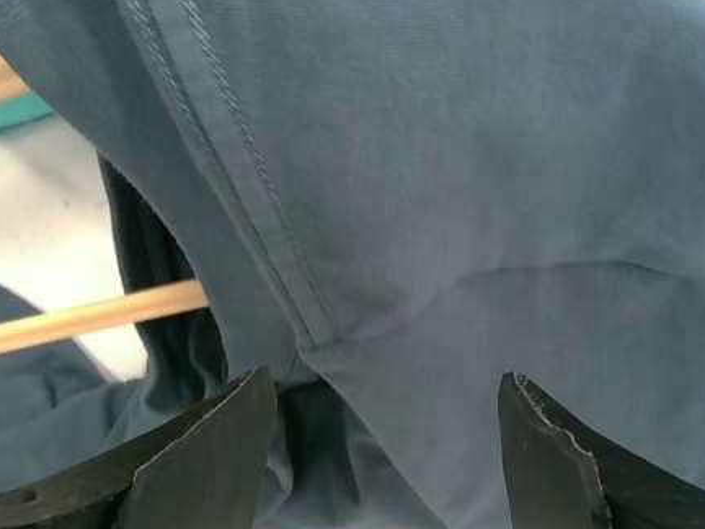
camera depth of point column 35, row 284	14.8 inches
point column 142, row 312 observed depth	7.4 inches
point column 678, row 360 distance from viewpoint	7.3 inches
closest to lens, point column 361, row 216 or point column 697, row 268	Point column 361, row 216
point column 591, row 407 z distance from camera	7.6 inches
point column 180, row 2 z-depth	4.7 inches
